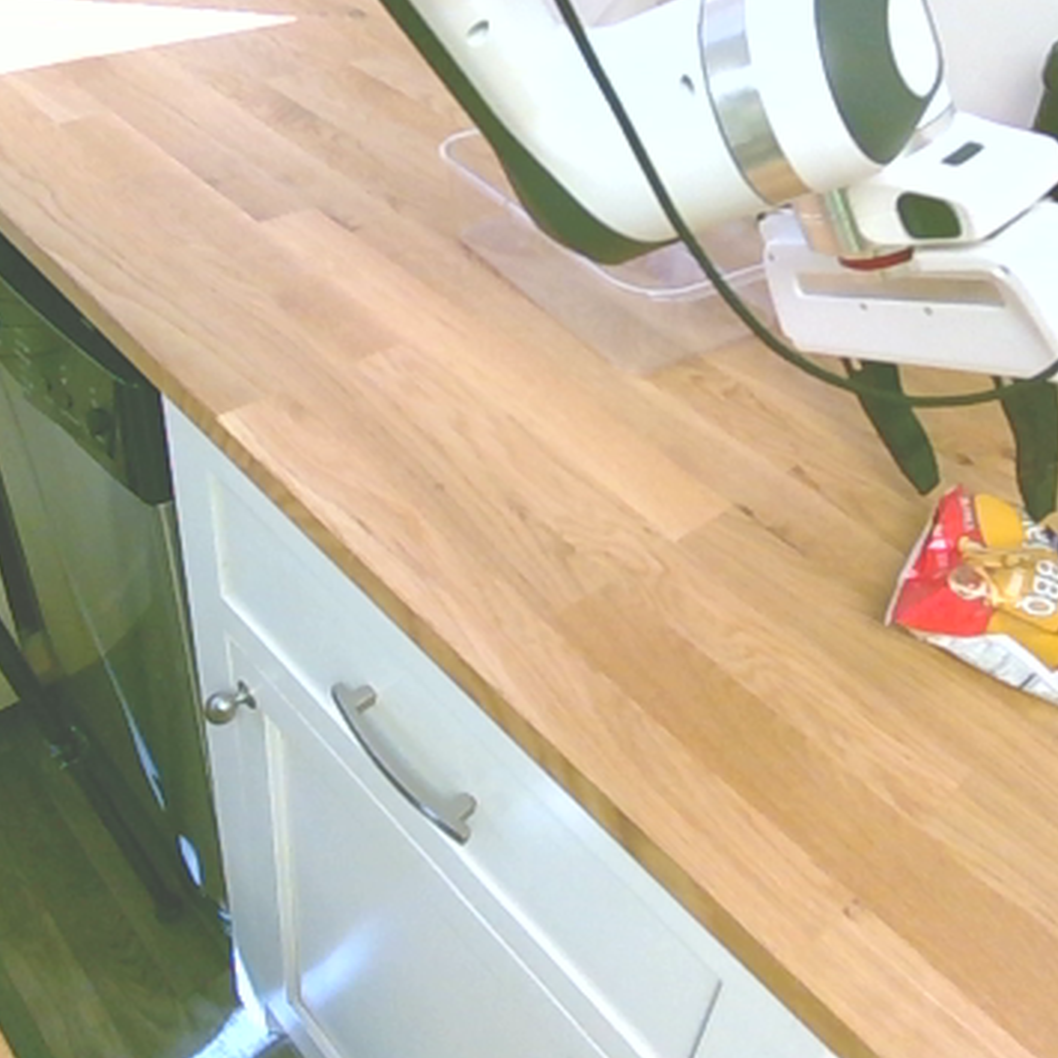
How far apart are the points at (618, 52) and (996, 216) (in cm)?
17.6
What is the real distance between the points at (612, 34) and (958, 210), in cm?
16.5
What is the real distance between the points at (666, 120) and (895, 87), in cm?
8.7
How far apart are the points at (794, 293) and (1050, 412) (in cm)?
15.1
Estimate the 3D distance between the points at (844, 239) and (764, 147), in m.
0.120
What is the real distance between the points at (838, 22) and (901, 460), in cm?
31.0
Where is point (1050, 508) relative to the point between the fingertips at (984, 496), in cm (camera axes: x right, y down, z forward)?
1.6, 0.3, -4.7
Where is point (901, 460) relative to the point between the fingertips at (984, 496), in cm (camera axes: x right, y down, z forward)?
-3.8, -1.9, 2.6
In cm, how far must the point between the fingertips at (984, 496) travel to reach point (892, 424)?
6.3
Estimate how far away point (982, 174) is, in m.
0.510
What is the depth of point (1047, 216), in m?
0.514
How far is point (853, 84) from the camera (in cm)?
43.0
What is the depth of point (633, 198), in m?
0.483
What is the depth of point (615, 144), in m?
0.473
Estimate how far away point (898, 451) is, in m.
0.667
